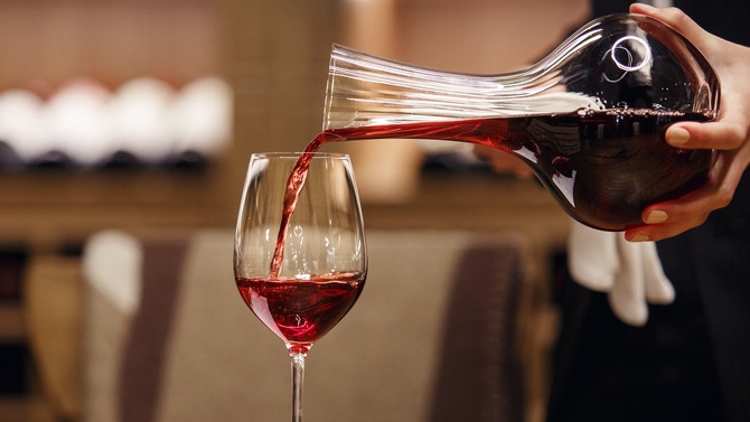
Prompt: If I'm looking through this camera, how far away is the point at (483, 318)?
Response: around 157.9cm

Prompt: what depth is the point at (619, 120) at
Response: around 113.0cm

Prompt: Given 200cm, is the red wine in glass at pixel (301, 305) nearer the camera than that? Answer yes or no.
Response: yes

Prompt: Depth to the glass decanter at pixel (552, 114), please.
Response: around 114.0cm

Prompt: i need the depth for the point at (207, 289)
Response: around 162.3cm

